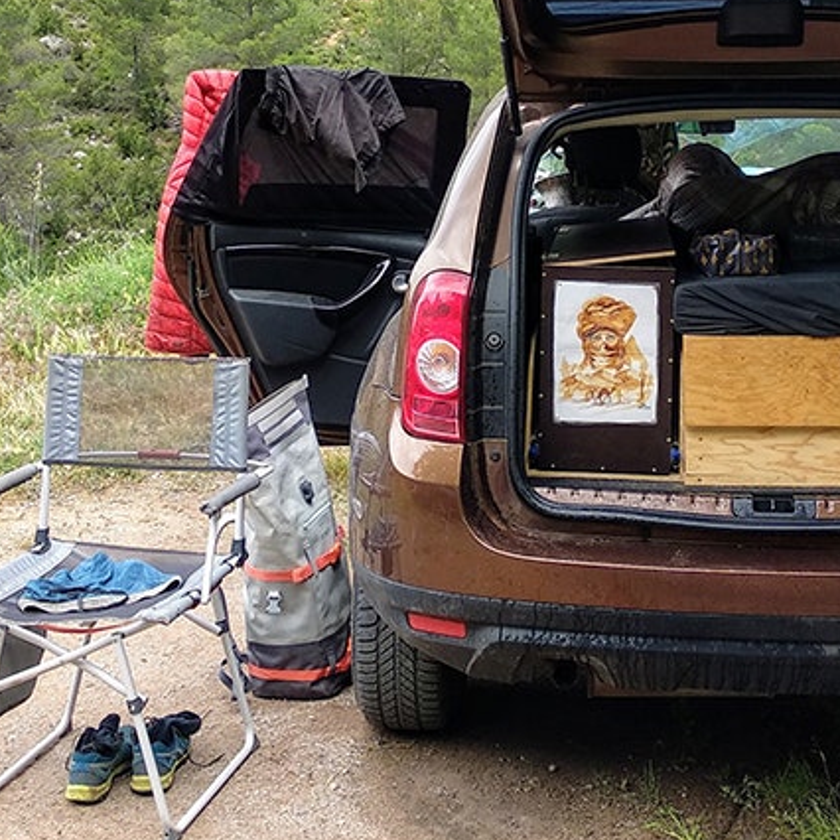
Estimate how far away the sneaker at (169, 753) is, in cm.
316.2
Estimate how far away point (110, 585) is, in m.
3.176
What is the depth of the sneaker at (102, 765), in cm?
303.7
